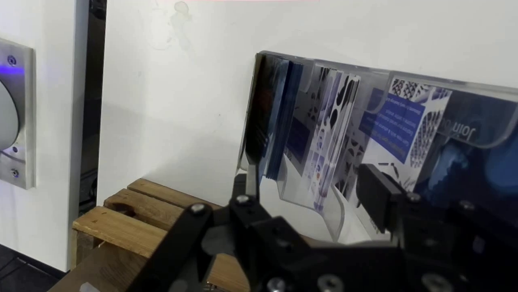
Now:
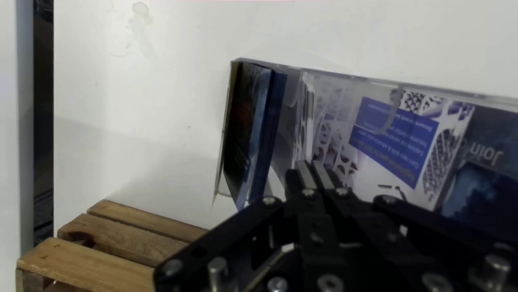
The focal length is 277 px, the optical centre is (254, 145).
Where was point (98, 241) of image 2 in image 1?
[137, 212]
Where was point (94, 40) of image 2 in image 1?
[139, 35]
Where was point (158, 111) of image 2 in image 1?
[192, 100]
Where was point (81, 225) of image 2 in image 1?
[122, 198]
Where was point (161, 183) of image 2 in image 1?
[191, 166]
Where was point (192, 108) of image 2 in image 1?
[223, 97]
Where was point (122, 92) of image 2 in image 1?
[161, 82]
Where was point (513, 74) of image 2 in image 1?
out of view
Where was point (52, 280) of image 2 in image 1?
[100, 240]
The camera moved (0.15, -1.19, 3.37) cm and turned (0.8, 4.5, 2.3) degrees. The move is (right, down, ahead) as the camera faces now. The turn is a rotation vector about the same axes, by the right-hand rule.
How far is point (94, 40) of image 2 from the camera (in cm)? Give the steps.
Same point in image 1: (139, 35)
Lens distortion: small
Without the rotation = (139, 35) rotated by (-0.8, -4.5, -2.3) degrees = (109, 41)
Shift in x = 109 - 94 = 15 px
Pixels from centre = 109 - 254 = -145 px
Depth = (focal length * move right - pixels from centre * move ahead) / shift = (277 * 0.15 - (-145) * 3.37) / 15 = (41.55 - (-488.65)) / 15 = 530.2 / 15 = 35.3 cm
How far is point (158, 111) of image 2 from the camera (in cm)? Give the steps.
Same point in image 1: (192, 100)
Lens distortion: small
Without the rotation = (192, 100) rotated by (-0.8, -4.5, -2.3) degrees = (167, 106)
Shift in x = 167 - 158 = 9 px, too small to triangulate
Estimated depth: about 36.9 cm
